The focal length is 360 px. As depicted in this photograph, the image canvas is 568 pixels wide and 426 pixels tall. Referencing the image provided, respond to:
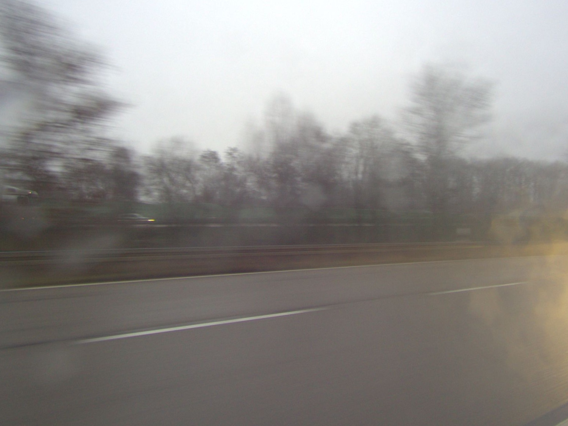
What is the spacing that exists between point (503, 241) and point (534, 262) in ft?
14.8

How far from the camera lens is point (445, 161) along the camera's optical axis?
20.4 metres

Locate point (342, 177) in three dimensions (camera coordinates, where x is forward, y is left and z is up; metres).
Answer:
(29.75, -4.83, 2.78)

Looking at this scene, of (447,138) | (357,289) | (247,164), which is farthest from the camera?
(247,164)

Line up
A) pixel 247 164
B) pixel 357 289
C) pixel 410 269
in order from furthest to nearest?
pixel 247 164, pixel 410 269, pixel 357 289

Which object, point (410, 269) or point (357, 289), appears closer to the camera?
point (357, 289)

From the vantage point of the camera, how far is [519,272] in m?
10.1

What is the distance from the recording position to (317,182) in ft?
83.8

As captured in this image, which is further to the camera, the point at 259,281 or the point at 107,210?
the point at 107,210

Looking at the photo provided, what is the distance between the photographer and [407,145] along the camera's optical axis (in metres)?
20.9

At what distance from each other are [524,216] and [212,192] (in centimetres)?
2179

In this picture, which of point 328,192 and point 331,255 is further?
point 328,192

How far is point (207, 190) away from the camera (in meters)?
30.0

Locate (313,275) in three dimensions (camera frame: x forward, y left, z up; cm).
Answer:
(897, -73, -148)

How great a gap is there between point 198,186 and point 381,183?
1528 cm

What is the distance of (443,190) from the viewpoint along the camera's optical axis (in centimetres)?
1973

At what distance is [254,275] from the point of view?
8892mm

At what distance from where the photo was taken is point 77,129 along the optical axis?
12932 mm

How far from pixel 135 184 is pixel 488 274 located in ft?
87.6

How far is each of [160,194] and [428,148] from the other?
19369 mm

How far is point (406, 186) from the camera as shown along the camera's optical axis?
2050 centimetres

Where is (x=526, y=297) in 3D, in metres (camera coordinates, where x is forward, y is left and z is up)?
(6.95, -4.66, -1.56)

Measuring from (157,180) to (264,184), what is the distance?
29.0 feet
